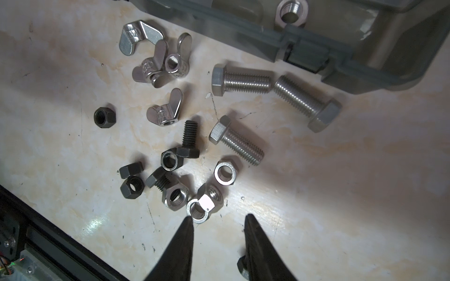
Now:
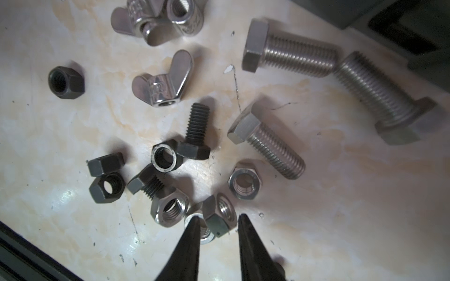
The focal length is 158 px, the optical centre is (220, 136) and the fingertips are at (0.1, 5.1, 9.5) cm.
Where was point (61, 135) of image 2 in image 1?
[100, 154]
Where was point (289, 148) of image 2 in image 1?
[251, 143]
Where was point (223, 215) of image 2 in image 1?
[213, 198]
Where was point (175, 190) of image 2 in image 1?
[178, 183]
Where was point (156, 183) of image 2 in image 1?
[165, 180]
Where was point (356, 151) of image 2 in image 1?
[302, 141]
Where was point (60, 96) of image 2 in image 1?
[101, 126]
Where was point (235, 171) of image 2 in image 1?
[218, 164]
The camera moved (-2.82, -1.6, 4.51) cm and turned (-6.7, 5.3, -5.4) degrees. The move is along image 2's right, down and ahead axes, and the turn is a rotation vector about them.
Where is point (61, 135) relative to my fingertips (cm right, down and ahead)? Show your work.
In image 1: (100, 154)
Lens distortion: small
Without the rotation = (100, 154) rotated by (6.7, -5.3, 5.4) degrees = (75, 123)
Shift in x = 75 - 61 = 14 px
Pixels from centre = 75 - 220 = -145 px
Depth = (focal length * move right - pixels from centre * move ahead) / shift = (158 * (-2.82) - (-145) * 4.51) / 14 = (-445.56 - (-653.95)) / 14 = 208.39 / 14 = 14.9 cm
Right of the camera = (x - centre x) * depth / focal length = (61 - 220) * 14.9 / 158 = -15.0 cm
Down from the camera = (y - centre y) * depth / focal length = (135 - 136) * 14.9 / 158 = -0.1 cm
From the fingertips = (right, down, depth) - fingertips = (-15.0, -0.1, 14.9) - (0.1, 5.1, 9.5) = (-15.1, -5.2, 5.4) cm
Would the fingertips close on that exact spot? no
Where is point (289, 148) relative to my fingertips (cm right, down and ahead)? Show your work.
In image 1: (251, 143)
Lens distortion: small
Without the rotation = (251, 143) rotated by (6.7, -5.3, 5.4) degrees = (236, 127)
Shift in x = 236 - 289 = -53 px
Pixels from centre = 236 - 220 = 16 px
Depth = (focal length * move right - pixels from centre * move ahead) / shift = (158 * (-2.82) - 16 * 4.51) / (-53) = (-445.56 - 72.16) / (-53) = -517.72 / (-53) = 9.8 cm
Right of the camera = (x - centre x) * depth / focal length = (289 - 220) * 9.8 / 158 = 4.3 cm
Down from the camera = (y - centre y) * depth / focal length = (148 - 136) * 9.8 / 158 = 0.7 cm
From the fingertips = (right, down, depth) - fingertips = (4.3, 0.7, 9.8) - (0.1, 5.1, 9.5) = (4.2, -4.4, 0.3) cm
Would the fingertips close on that exact spot? no
